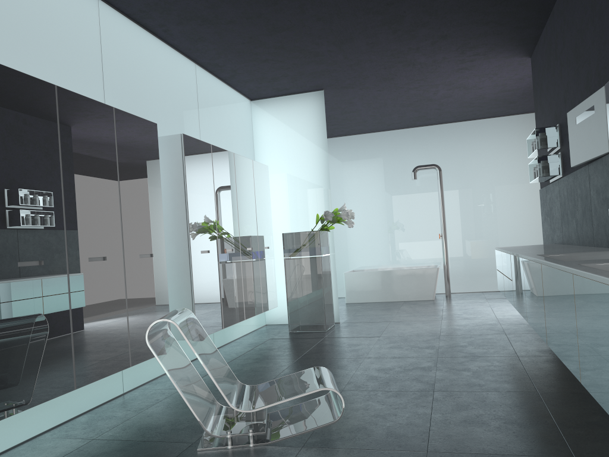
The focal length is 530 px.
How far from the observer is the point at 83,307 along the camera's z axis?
3950 mm

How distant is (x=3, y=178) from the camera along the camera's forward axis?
3317mm

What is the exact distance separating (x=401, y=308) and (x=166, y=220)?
5.42m

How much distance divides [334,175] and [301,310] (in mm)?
5299

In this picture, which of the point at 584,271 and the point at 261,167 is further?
the point at 261,167

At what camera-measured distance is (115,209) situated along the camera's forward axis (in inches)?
174

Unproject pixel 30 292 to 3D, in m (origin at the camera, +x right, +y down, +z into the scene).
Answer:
(-1.80, 0.34, 3.47)

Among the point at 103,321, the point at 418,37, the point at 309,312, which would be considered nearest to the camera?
the point at 103,321

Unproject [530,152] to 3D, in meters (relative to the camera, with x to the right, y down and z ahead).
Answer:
(2.95, -1.15, 6.88)

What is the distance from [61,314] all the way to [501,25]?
5.83m

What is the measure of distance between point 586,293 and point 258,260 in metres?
5.58

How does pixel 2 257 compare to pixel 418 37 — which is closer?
pixel 2 257

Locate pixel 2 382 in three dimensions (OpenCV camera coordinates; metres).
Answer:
(-1.84, 0.86, 3.20)

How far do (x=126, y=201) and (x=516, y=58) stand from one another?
19.8ft

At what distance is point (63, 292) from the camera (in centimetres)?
376

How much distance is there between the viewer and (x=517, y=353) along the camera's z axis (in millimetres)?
5553

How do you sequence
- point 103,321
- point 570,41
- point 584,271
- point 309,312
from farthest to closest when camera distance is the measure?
1. point 309,312
2. point 570,41
3. point 103,321
4. point 584,271

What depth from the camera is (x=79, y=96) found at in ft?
13.4

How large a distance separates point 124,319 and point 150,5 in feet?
10.3

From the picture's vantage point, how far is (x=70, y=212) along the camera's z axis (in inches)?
153

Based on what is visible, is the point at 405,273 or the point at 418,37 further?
the point at 405,273

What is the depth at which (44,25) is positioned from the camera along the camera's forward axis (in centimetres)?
432

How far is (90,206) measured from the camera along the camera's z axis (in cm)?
411
